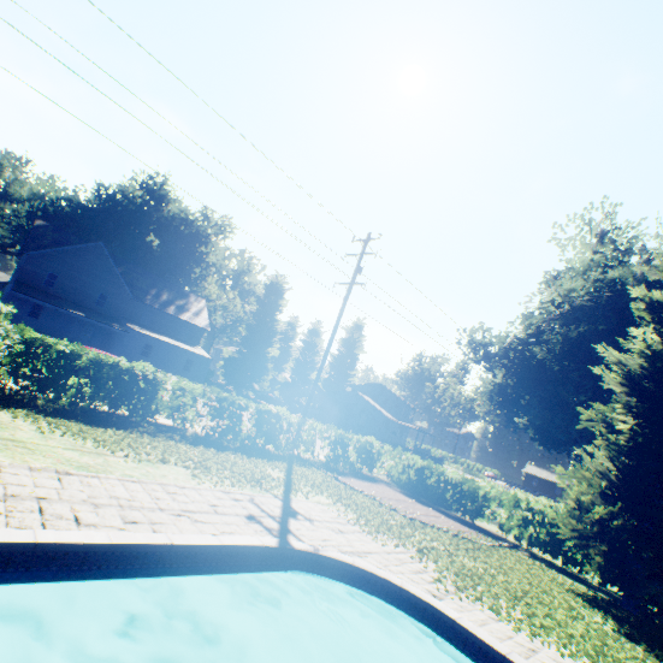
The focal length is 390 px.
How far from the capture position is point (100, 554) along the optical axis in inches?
186

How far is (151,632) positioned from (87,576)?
142 centimetres

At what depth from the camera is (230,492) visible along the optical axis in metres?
8.67

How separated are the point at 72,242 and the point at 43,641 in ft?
162

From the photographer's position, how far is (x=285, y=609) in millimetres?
6679

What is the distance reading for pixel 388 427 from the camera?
6278cm

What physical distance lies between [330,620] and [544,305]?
26.4m

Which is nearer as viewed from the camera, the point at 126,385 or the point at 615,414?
the point at 126,385

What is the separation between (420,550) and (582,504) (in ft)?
18.1

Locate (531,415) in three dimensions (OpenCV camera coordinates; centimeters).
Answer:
(1442, 615, 2787)

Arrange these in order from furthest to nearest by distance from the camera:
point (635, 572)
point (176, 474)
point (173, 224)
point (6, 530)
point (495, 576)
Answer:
point (173, 224) > point (635, 572) > point (495, 576) > point (176, 474) > point (6, 530)

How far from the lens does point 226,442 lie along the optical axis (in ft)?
48.3

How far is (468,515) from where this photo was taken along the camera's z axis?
1644 centimetres

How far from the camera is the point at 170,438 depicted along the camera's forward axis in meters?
11.6

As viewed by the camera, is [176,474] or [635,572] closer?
[176,474]

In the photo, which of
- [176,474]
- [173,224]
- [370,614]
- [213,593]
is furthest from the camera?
[173,224]

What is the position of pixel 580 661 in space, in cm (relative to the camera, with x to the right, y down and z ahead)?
(423, 562, 641)

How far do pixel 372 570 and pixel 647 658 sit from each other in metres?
6.12

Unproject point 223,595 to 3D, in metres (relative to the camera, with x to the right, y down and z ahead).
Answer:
(-1.74, 4.23, 5.98)

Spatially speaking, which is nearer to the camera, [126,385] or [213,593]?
[213,593]

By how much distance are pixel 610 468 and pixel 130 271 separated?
50679mm

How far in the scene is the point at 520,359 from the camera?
2949 cm

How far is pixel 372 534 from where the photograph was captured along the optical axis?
926cm
